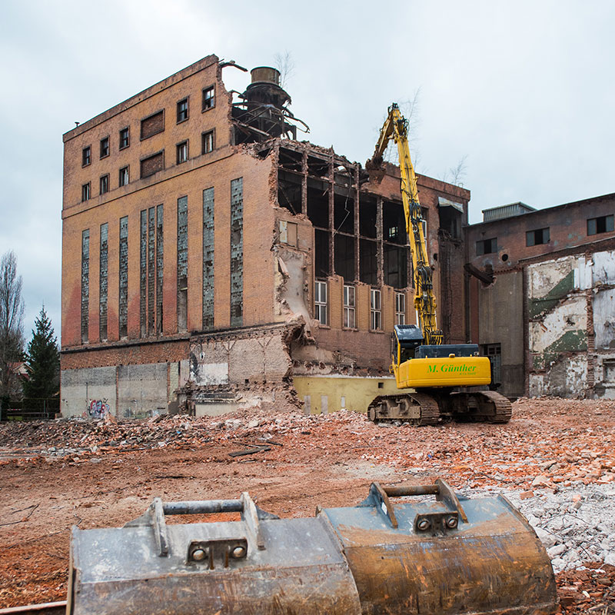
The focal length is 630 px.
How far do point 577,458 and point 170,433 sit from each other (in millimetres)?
13578

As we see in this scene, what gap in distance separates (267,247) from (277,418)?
7.42 m

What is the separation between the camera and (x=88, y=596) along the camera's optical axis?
309 centimetres

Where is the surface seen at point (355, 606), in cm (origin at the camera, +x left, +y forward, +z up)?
(-26, 346, -164)

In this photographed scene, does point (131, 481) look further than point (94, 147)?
No

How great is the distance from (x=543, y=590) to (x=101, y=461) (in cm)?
1186

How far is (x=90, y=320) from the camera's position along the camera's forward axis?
3609 cm

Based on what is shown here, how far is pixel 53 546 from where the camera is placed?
668 cm

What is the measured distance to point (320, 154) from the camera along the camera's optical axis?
28641 mm

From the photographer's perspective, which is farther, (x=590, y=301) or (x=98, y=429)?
(x=590, y=301)

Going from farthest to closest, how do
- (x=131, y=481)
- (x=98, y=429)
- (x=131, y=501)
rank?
1. (x=98, y=429)
2. (x=131, y=481)
3. (x=131, y=501)

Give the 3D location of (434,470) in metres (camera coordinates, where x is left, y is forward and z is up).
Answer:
(-2.19, 10.92, -2.80)

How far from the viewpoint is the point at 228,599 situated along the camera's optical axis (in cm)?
324

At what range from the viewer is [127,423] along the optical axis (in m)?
27.2

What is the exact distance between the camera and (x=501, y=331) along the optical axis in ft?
111

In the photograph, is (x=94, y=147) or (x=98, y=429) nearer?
(x=98, y=429)

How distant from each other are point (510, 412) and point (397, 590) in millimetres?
15697

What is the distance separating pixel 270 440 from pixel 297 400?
25.7 feet

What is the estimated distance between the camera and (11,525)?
8.07m

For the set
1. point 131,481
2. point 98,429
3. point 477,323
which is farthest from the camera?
point 477,323

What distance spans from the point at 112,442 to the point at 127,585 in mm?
17097

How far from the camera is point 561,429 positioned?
55.1 ft

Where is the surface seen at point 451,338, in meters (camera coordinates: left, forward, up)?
(-7.83, 34.44, -1.69)
